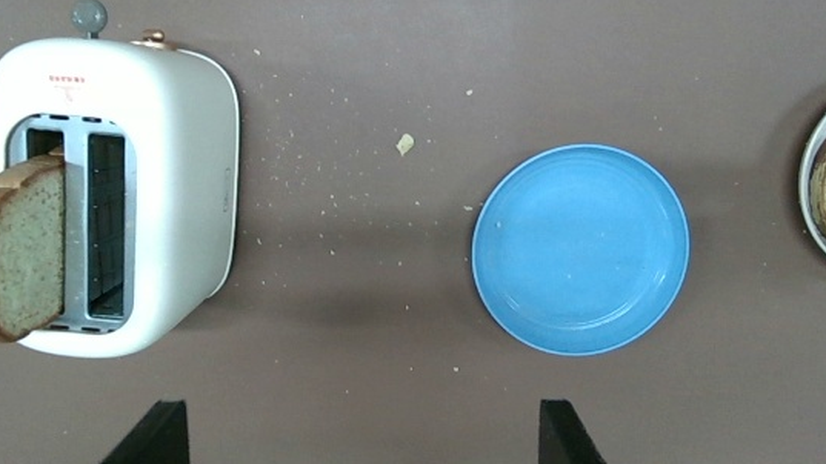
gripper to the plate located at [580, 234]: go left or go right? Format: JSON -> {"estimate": "right"}
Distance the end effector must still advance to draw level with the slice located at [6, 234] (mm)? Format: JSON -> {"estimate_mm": 184}
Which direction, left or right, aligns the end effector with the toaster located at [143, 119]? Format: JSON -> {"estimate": "left"}
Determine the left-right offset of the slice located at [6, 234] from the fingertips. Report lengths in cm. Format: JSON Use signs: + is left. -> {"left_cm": 22.3}
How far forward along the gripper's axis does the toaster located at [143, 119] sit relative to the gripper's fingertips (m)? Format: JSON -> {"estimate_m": 0.235}
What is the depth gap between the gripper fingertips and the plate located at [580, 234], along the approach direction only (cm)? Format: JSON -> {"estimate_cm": 39.4}
